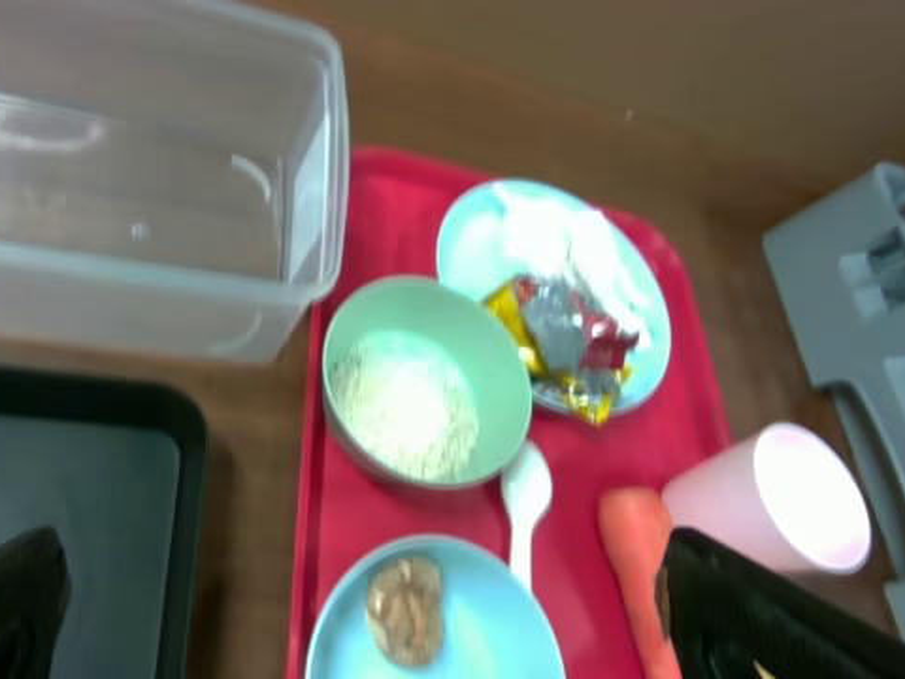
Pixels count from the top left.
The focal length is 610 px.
The approach-axis offset between the TCP and the orange carrot is 19.2 centimetres.
Laterally, the light blue bowl at (x=500, y=640) lies away from the gripper tips by 6.4 centimetres right.
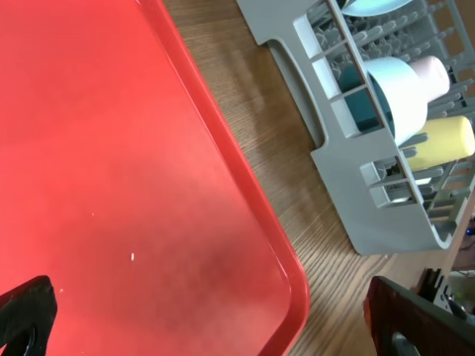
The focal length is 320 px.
The approach-axis offset between the TCP and the red tray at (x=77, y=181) is 14.9 centimetres.
Laterally, the red tray lies away from the gripper tips by 10.3 centimetres left.
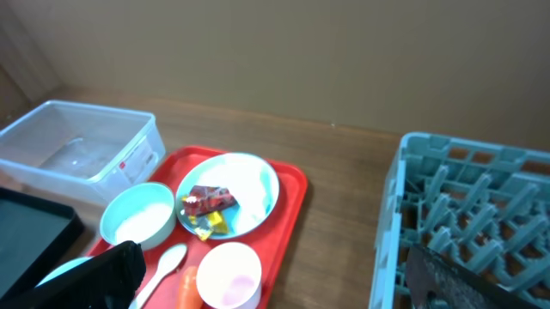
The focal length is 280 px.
The approach-axis offset between the TCP and the orange carrot is 18.4 centimetres.
Laterally, the white spoon lies away from the gripper tips by 15.5 centimetres left.
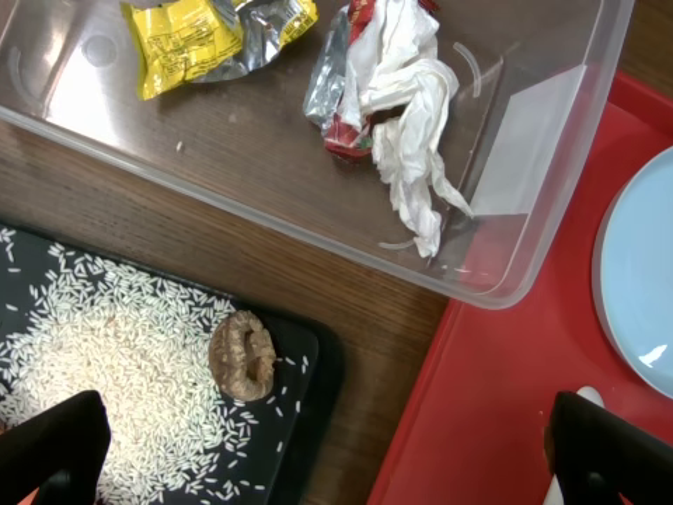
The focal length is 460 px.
The approach-axis offset between the TCP and the red tray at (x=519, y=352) is 17.7 centimetres.
Laterally, the red tray lies away from the gripper tips by 12.8 centimetres right.
